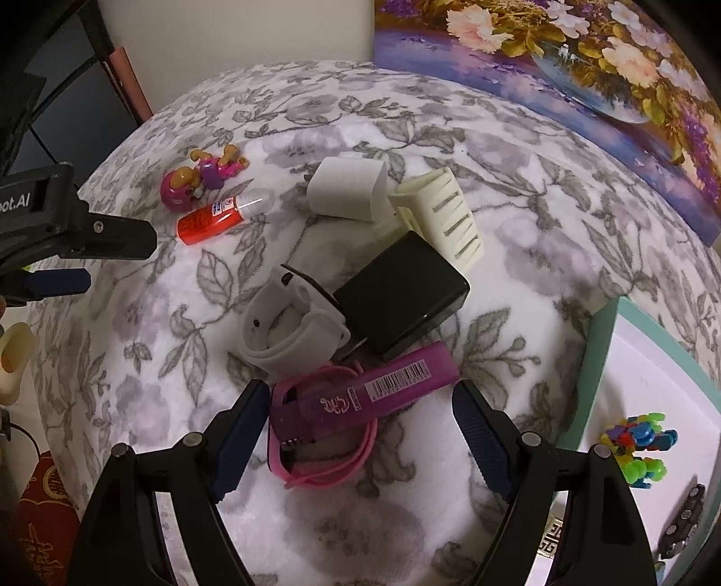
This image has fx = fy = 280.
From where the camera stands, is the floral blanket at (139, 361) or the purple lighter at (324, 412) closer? the purple lighter
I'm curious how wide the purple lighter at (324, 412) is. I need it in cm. 1.9 centimeters
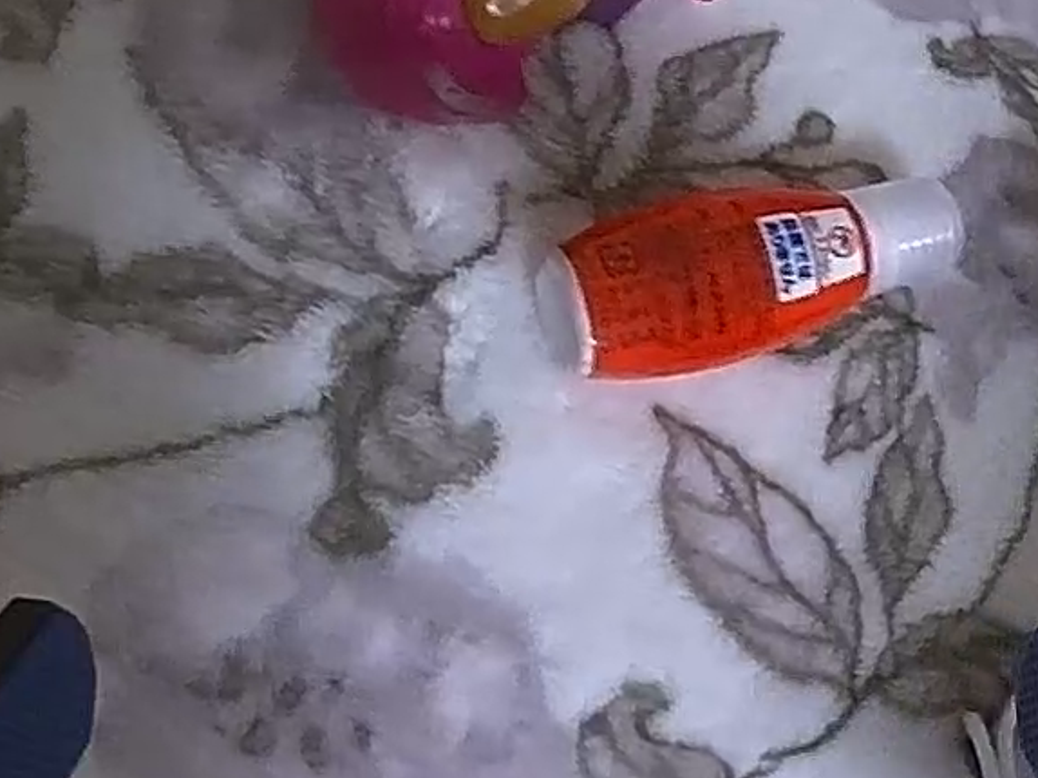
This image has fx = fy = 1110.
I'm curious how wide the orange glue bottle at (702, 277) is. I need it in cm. 2.7 centimeters
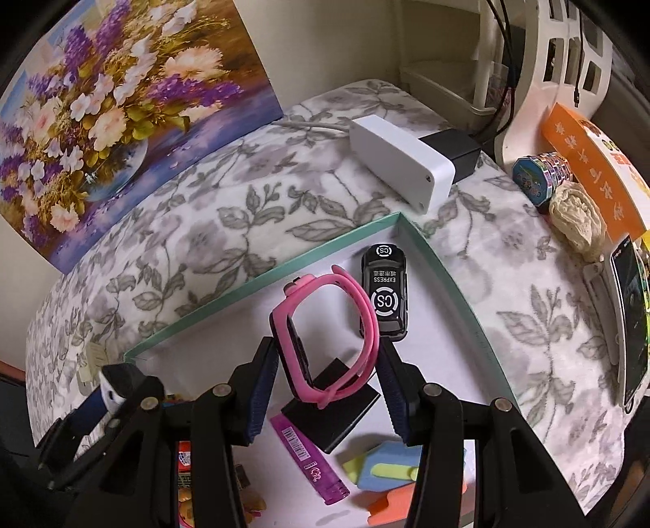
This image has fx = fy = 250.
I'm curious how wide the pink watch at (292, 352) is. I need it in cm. 4.8 centimeters
